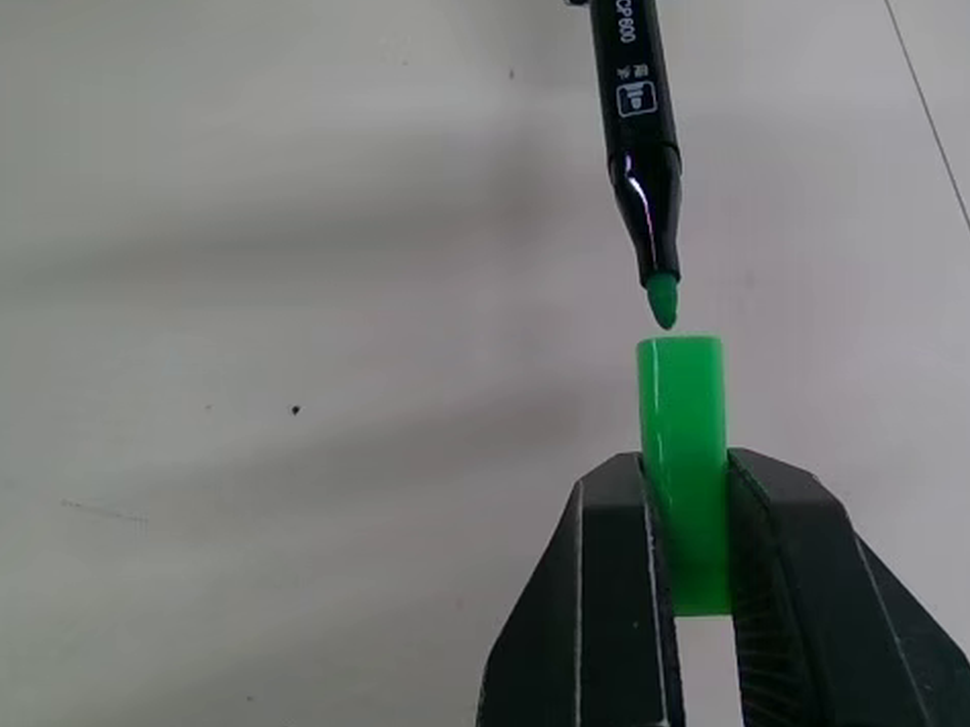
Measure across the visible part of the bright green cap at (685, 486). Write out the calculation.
Physical size ~ 3.3 cm
Endpoints: (679, 335), (691, 614)
Size in the image = sqrt((691 - 679)**2 + (614 - 335)**2) = 279 px
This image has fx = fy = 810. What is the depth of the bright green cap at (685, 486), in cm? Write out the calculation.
Depth = focal length * physical size / size in the image = 810 * 3.3 / 279 = 9.6 cm
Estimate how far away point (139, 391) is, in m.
0.15
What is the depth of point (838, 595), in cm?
6.7
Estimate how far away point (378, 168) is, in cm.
18.7
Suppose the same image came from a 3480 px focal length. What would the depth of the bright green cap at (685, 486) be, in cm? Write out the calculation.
Depth = focal length * physical size / size in the image = 3480 * 3.3 / 279 = 41.2 cm
